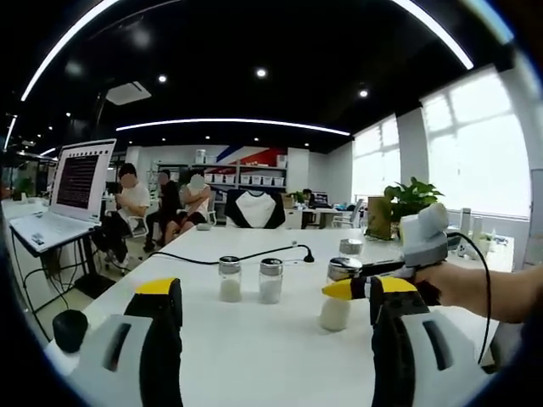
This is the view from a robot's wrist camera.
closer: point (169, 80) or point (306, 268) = point (306, 268)
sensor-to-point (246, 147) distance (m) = 5.14
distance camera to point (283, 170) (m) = 5.20
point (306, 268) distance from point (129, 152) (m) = 6.67
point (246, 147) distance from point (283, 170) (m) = 1.34
